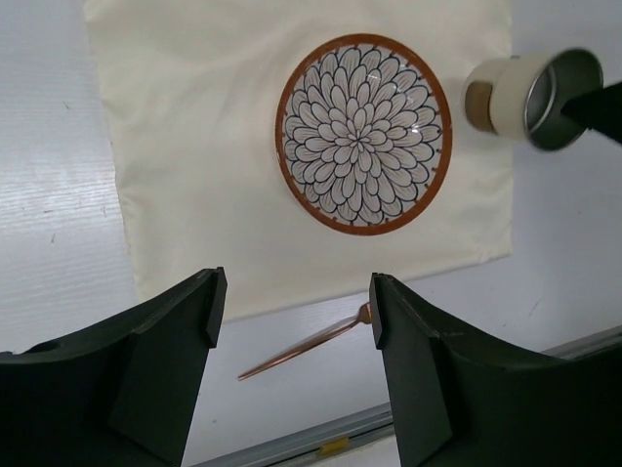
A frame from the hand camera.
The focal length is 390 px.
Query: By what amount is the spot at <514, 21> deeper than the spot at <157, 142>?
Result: about 11.8 cm
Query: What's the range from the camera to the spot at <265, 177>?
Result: about 40.1 cm
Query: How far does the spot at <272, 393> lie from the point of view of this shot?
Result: about 44.1 cm
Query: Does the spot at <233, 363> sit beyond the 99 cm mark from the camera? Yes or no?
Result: no
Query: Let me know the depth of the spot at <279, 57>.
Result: about 38.9 cm
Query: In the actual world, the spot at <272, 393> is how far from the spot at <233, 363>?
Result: about 6.1 cm
